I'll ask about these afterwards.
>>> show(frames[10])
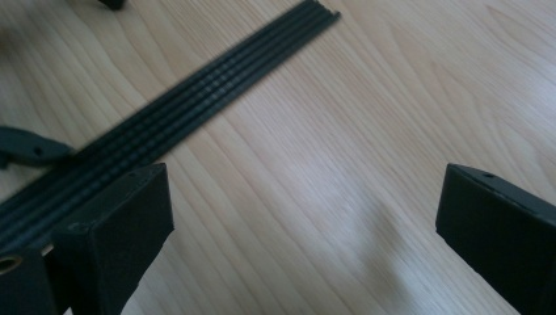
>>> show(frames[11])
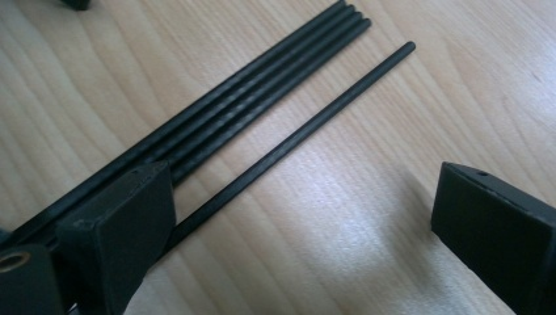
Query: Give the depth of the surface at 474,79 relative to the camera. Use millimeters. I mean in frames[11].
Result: I'd say 117 mm.
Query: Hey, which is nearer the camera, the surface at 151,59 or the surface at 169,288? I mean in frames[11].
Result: The nearer one is the surface at 169,288.
